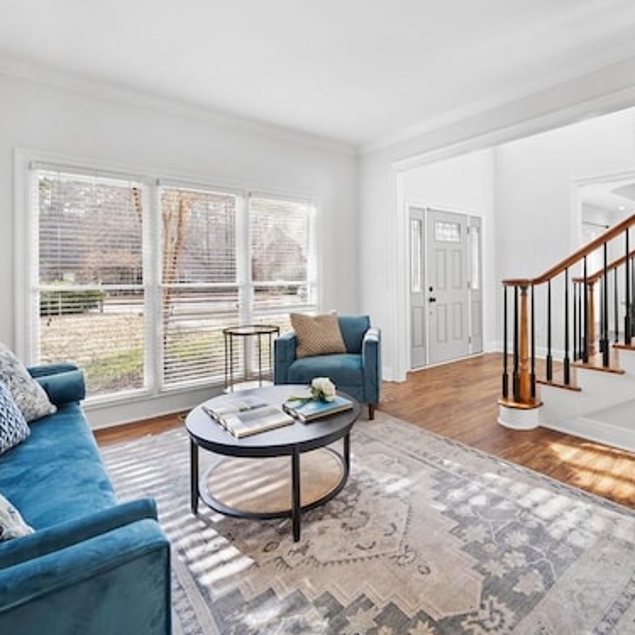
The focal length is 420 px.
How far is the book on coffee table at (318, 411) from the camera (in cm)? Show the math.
Opposite edges: (283, 409), (354, 406)
Actual size ≈ 37.1 cm
Apparent size = √((354 − 283)² + (409 − 406)²) = 71 px
Depth = focal length × actual size / apparent size = 420 × 37.1 / 71 = 219.5 cm
